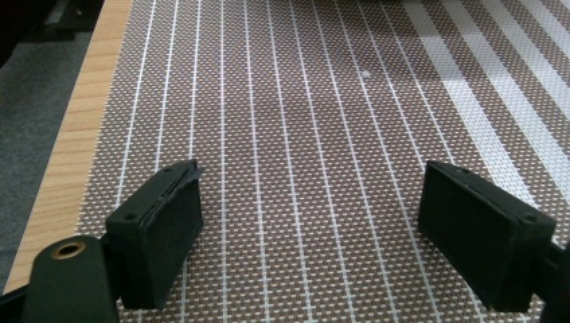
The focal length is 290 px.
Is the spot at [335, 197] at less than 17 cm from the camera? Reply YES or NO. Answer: YES.
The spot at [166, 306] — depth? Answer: 9 cm.
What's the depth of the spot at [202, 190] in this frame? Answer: 11 cm.
